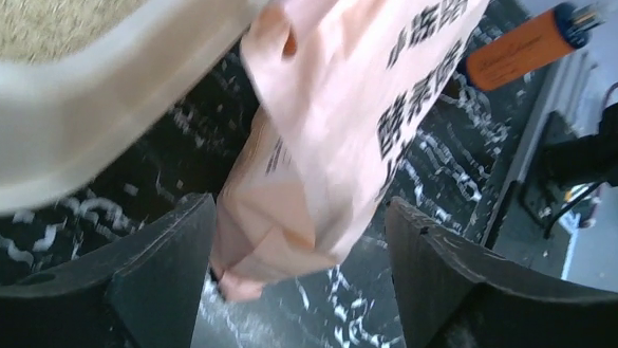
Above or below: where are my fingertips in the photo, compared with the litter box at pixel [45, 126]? The fingertips appear below the litter box at pixel [45, 126] in the photo.
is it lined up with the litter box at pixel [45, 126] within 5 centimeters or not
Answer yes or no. no
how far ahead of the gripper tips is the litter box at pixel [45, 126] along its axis About 1.6 inches along the axis.
